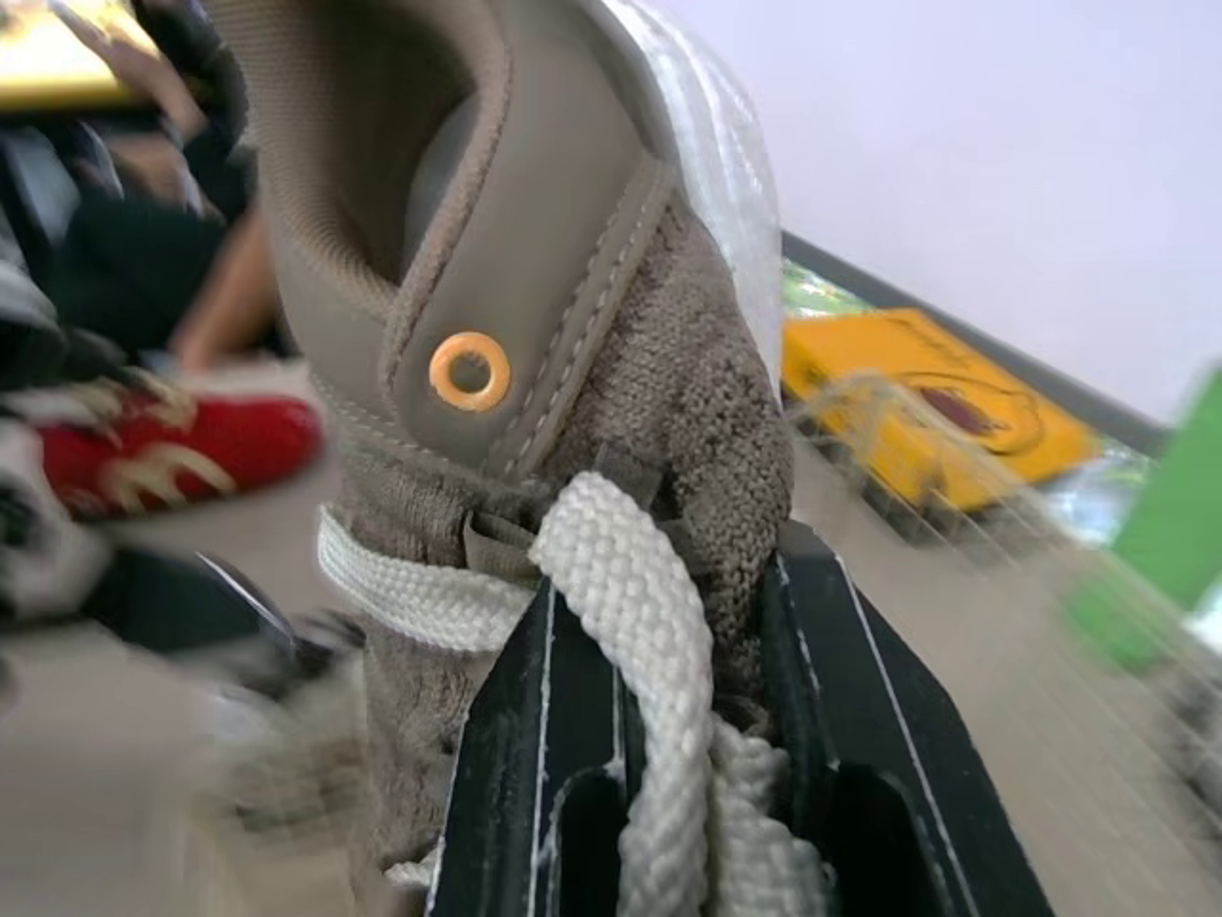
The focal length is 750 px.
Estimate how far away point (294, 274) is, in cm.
8.7
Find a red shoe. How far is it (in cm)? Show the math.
Pixel: (167, 447)
Edges: (175, 391), (183, 505)
Size in the image = √((183 - 175)² + (505 - 391)²) = 114 px
Real size ≈ 7.3 cm
Depth = focal length × real size / size in the image = 750 × 7.3 / 114 = 48.0 cm
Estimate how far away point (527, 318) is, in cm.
7.8
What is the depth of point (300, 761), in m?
0.279
